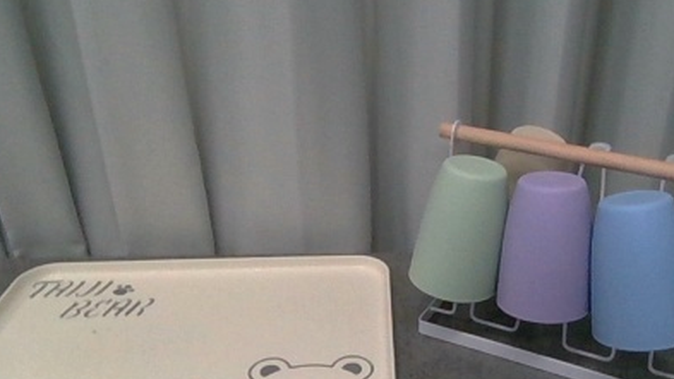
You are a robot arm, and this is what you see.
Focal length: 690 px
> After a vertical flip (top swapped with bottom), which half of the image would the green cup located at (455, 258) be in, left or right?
right
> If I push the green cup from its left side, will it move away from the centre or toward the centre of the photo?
away from the centre
